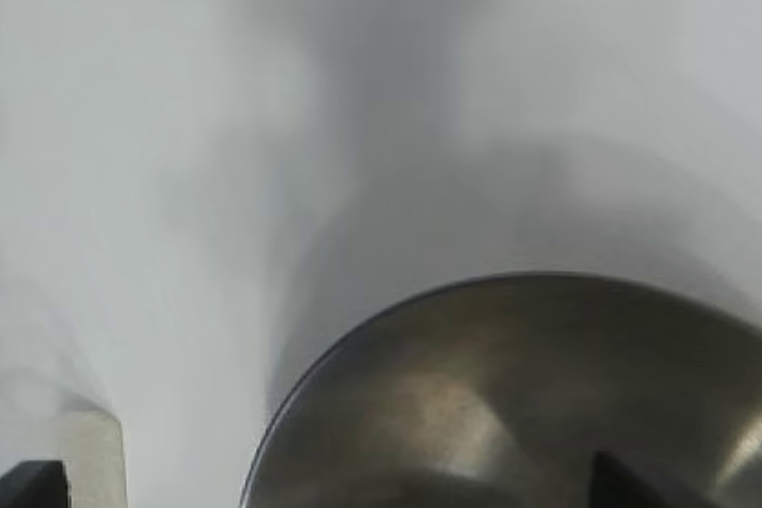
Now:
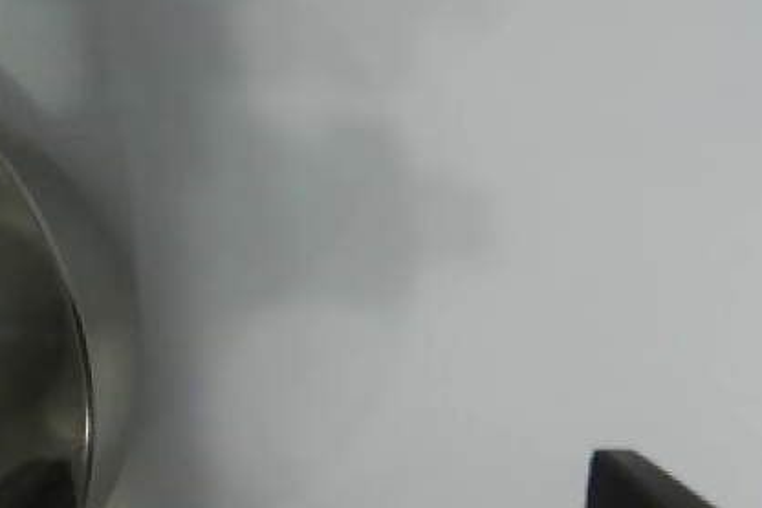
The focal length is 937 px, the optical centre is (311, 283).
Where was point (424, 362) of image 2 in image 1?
out of view
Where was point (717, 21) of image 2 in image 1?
out of view
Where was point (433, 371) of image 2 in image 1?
out of view
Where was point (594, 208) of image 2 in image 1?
out of view
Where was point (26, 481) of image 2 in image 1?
on the gripper
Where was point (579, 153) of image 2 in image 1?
out of view
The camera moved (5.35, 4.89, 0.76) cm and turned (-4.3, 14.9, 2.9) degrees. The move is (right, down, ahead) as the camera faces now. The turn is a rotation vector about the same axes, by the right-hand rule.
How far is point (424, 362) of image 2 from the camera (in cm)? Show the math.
Same point in image 1: out of view, so can't triangulate
Estimated depth ≈ 30.5 cm
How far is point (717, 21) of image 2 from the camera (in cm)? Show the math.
Same point in image 1: out of view, so can't triangulate
Estimated depth ≈ 27.7 cm
